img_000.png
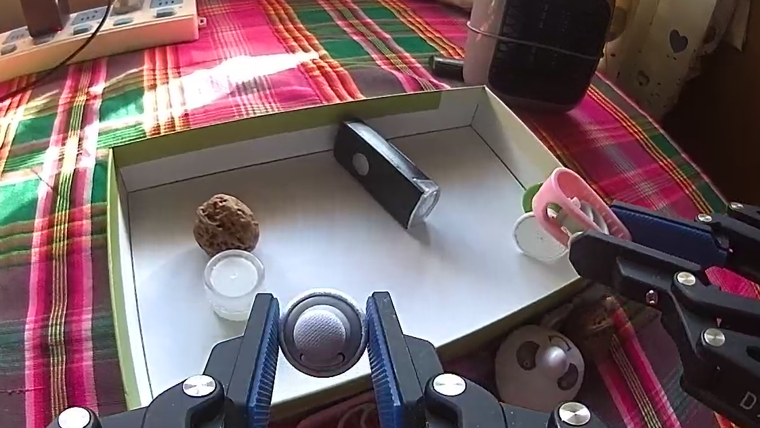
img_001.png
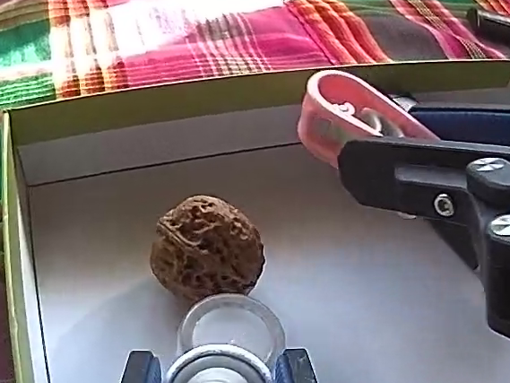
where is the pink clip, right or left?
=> right
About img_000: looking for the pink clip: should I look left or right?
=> right
